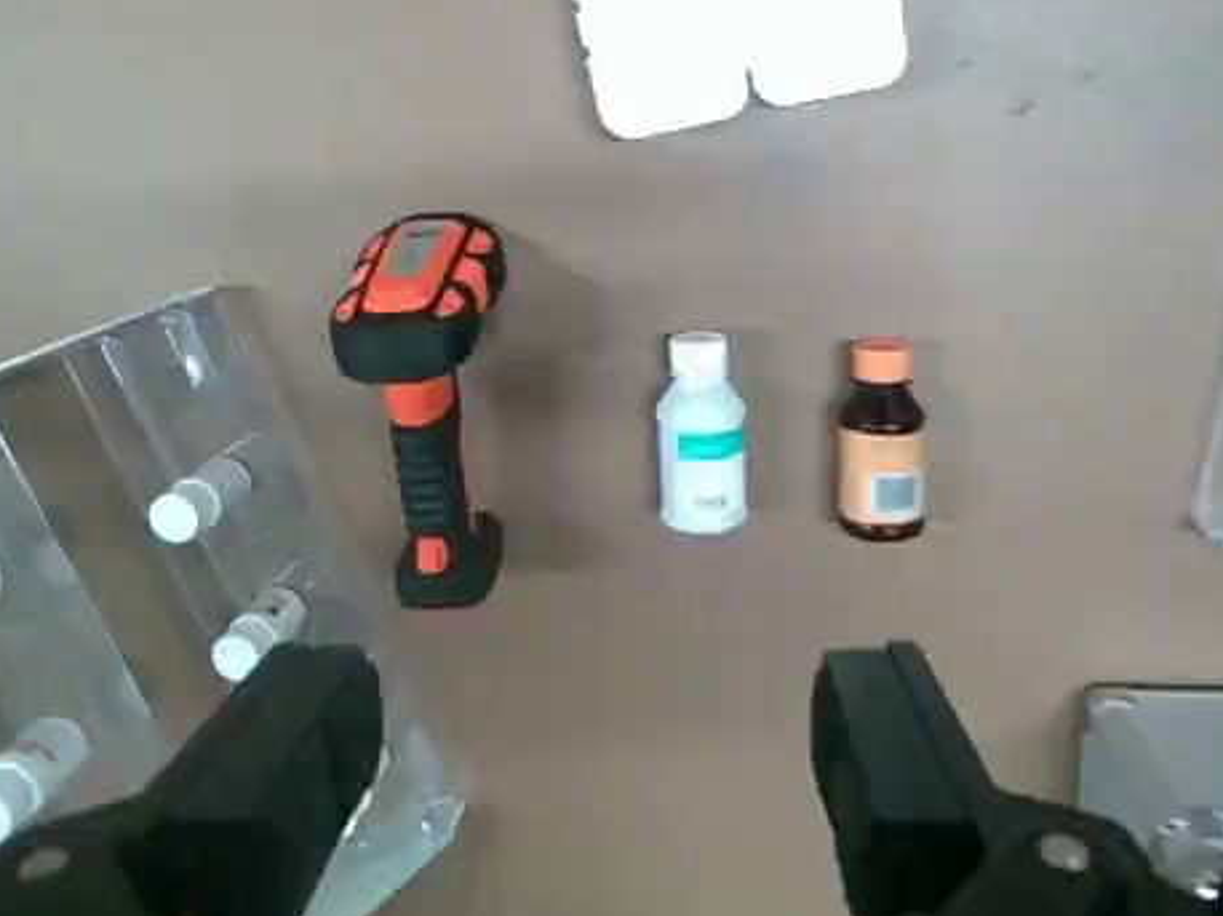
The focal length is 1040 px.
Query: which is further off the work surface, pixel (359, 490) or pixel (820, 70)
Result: Pixel (820, 70) is higher.
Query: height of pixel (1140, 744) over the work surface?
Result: It's 5.5 cm up.
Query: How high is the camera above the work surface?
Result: It's 53.5 cm up.
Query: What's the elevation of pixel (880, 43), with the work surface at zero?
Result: Its height is 3.2 cm.
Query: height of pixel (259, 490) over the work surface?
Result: Its height is 0.0 cm.
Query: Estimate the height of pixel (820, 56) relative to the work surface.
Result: Its height is 2.3 cm.
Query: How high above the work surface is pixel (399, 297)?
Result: It's 9.1 cm up.
